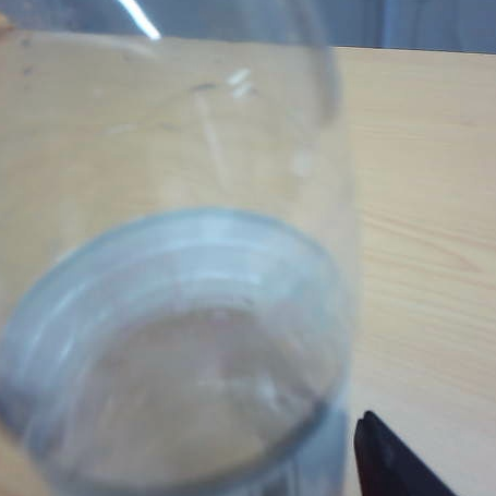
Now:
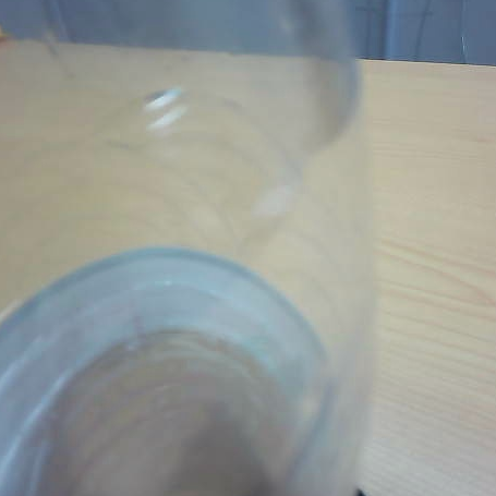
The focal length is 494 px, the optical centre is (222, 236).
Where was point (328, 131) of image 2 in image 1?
[325, 116]
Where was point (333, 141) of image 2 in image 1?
[330, 125]
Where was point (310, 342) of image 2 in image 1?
[308, 304]
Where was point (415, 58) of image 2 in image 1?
[412, 46]
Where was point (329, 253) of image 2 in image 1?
[326, 227]
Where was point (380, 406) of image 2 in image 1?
[371, 355]
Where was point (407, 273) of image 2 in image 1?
[396, 243]
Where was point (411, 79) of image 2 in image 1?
[405, 66]
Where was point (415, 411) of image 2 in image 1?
[401, 359]
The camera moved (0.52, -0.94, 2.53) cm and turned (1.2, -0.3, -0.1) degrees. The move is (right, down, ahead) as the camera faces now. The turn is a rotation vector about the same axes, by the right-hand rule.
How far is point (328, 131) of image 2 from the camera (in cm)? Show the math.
In image 1: (325, 116)
Lens distortion: small
Corrected for the turn = (325, 116) rotated by (-1.2, 0.3, 0.1) degrees = (327, 127)
Shift in y = 127 - 131 = -4 px, too small to triangulate
Estimated depth: about 44.2 cm
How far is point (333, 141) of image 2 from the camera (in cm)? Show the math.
In image 1: (330, 125)
Lens distortion: small
Corrected for the turn = (330, 125) rotated by (-1.2, 0.3, 0.1) degrees = (332, 136)
Shift in y = 136 - 141 = -5 px, too small to triangulate
Estimated depth: about 42.5 cm
